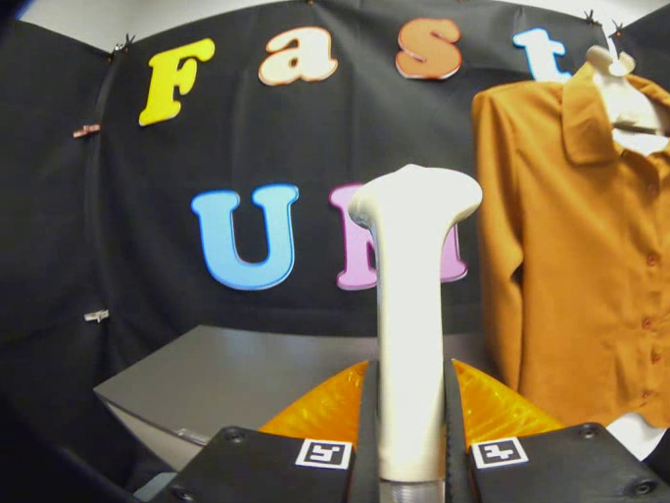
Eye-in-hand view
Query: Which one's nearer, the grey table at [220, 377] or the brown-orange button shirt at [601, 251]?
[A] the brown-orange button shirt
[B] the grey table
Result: A
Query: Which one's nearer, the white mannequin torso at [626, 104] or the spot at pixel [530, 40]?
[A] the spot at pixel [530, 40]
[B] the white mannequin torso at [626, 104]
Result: B
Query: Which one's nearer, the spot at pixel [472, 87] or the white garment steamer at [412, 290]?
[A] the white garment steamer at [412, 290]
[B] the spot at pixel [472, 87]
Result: A
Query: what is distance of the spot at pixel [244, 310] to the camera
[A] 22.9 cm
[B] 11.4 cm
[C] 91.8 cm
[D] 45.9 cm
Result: C
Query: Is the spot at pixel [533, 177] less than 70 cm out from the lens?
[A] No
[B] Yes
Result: B
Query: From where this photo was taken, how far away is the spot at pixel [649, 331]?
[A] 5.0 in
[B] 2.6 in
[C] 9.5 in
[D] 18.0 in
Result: C
